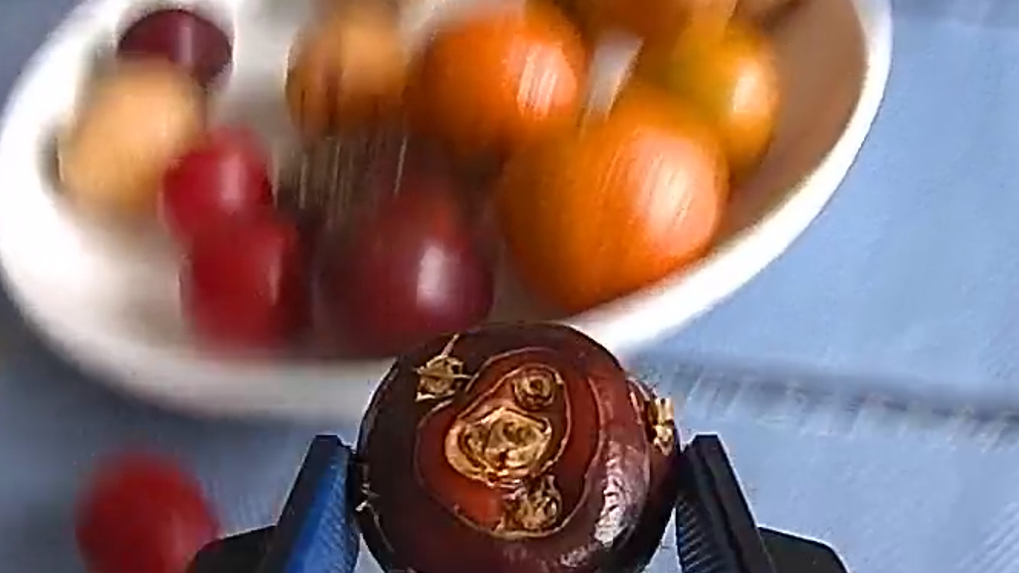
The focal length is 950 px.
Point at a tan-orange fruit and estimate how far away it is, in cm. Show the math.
Position in the image: (501, 68)
Opposite edges: (410, 122), (580, 34)
Apparent span = √((580 - 410)² + (122 - 34)²) = 191 px
Real span ≈ 4.6 cm
Depth = focal length × real span / apparent span = 950 × 4.6 / 191 = 22.9 cm
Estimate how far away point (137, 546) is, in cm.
16.2
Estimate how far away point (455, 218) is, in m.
0.187
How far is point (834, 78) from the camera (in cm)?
22.4
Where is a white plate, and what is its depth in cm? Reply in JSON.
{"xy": [101, 294], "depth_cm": 22.2}
